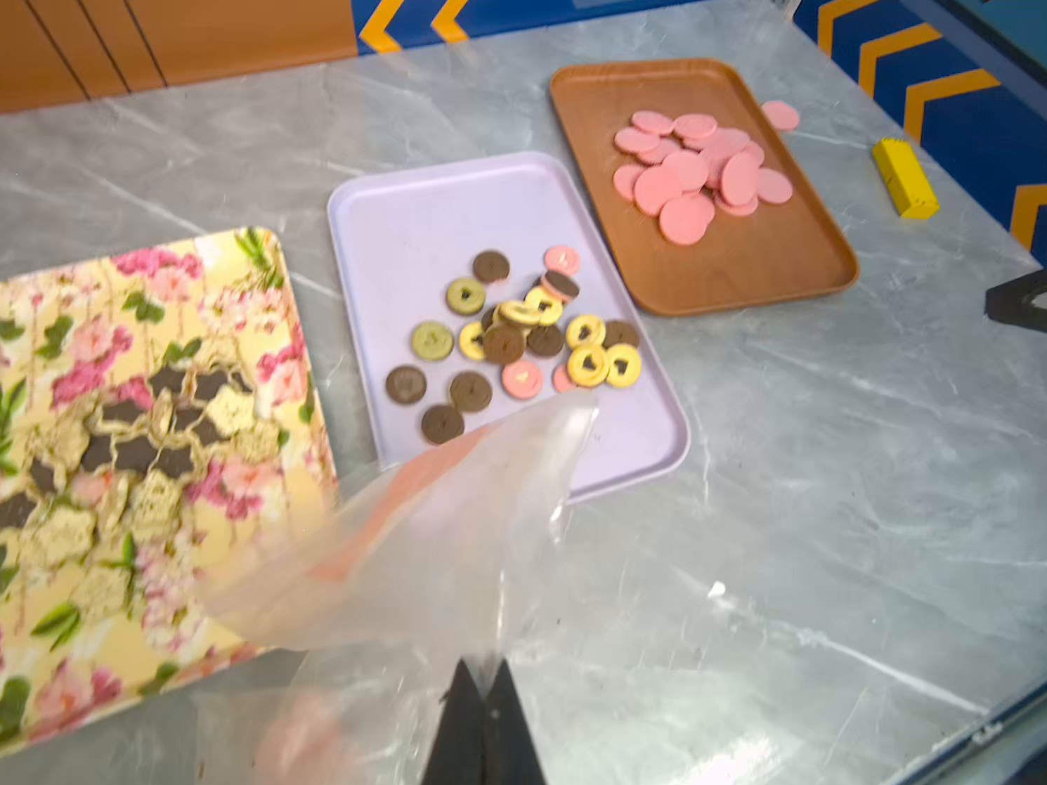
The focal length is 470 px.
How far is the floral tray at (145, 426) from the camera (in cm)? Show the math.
True span ≈ 29.4 cm
Edges: (66, 267), (158, 691)
Apparent span = √((158 − 66)² + (691 − 267)²) = 434 px
Distance from the camera = focal length × true span ÷ apparent span = 470 × 29.4 ÷ 434 = 31.8 cm
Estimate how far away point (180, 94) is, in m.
0.464
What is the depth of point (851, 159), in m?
0.499
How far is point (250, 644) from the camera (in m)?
0.267
